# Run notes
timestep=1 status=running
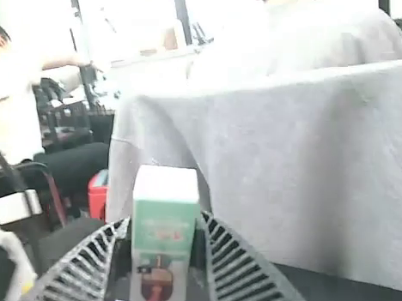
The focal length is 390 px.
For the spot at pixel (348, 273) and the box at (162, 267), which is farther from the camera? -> the spot at pixel (348, 273)
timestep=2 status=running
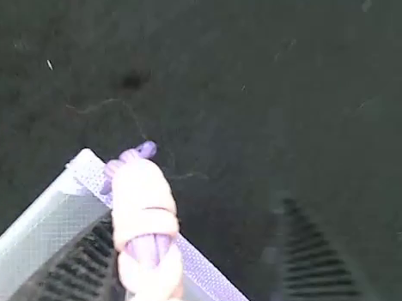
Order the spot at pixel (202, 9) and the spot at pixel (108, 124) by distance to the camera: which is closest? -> the spot at pixel (108, 124)
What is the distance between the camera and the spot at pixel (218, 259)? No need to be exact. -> about 208 mm
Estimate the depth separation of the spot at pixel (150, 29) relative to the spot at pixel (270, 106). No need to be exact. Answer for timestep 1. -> about 2090 mm
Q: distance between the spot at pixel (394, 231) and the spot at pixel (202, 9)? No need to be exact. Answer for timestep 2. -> about 179 mm
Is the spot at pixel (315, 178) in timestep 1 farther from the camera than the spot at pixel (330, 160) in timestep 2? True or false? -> true
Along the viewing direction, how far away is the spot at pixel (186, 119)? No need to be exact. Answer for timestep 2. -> about 221 mm
